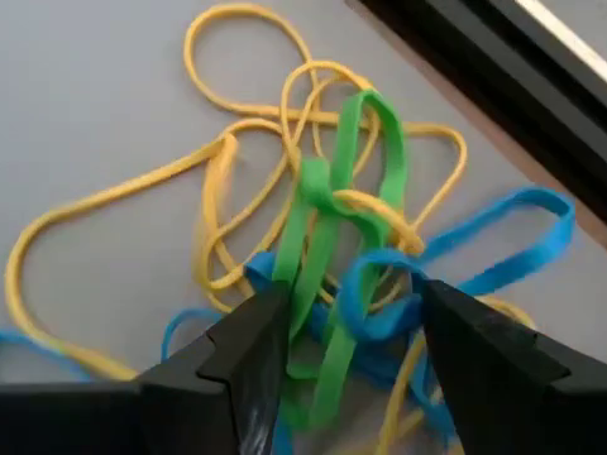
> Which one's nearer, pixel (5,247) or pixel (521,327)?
Pixel (521,327)
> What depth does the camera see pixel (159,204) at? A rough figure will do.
5 inches
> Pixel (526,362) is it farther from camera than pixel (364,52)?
Nope
